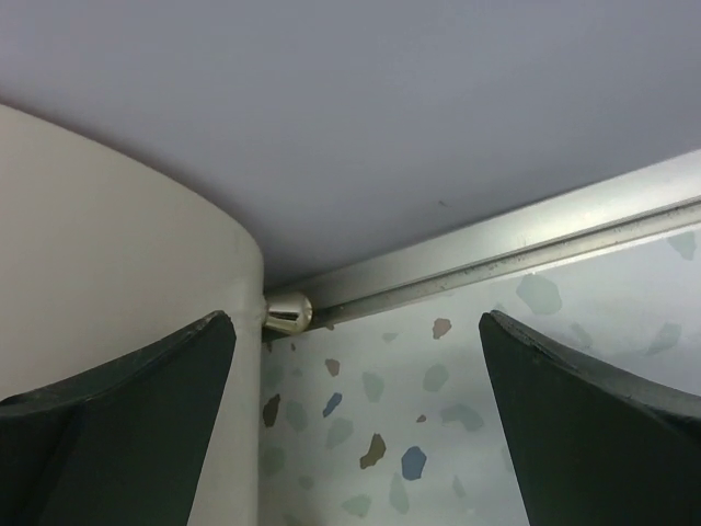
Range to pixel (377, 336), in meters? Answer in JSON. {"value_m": 0.225}
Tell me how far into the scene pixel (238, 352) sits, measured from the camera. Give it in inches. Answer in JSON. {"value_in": 7.3}
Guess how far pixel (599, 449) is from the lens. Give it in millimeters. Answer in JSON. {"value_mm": 77}
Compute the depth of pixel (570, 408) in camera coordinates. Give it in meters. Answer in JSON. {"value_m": 0.088}
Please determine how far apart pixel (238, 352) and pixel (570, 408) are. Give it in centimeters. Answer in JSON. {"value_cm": 13.6}
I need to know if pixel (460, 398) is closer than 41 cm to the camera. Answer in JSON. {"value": true}
